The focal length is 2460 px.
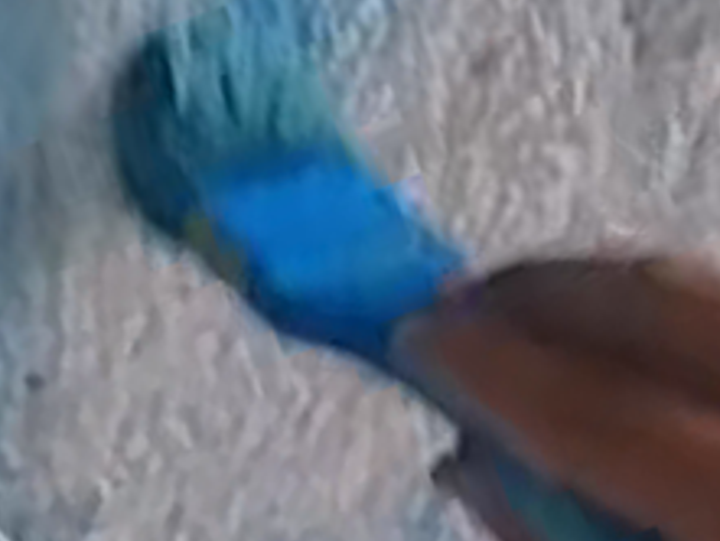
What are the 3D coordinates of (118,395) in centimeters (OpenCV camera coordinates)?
(-5.1, 2.7, 52.4)

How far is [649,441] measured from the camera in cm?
37.9

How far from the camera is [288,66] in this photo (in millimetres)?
485

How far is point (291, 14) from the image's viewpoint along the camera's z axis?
19.07 inches

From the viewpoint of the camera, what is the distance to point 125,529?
549mm

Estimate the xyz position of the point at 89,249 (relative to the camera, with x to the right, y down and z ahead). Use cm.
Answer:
(-5.4, -0.4, 49.4)

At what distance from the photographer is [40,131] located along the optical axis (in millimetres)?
472

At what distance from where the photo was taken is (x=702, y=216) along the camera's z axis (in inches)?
22.75

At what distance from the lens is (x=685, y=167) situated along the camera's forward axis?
56.5 centimetres

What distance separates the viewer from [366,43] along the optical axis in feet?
1.63

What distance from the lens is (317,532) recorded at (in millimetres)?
582

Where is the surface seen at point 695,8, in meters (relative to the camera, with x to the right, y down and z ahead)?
(0.073, -0.057, 0.537)
